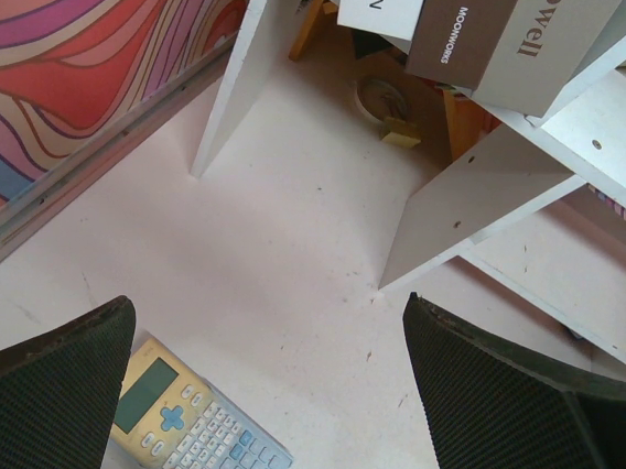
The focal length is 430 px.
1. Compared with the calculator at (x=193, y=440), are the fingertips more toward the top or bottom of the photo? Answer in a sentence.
The fingertips are closer to the top edge than the calculator at (x=193, y=440).
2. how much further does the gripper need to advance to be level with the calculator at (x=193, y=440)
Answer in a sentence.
Measured along the approach axis, the fingertips are short of the calculator at (x=193, y=440) by 0.9 inches.
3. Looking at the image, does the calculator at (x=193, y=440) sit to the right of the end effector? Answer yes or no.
No
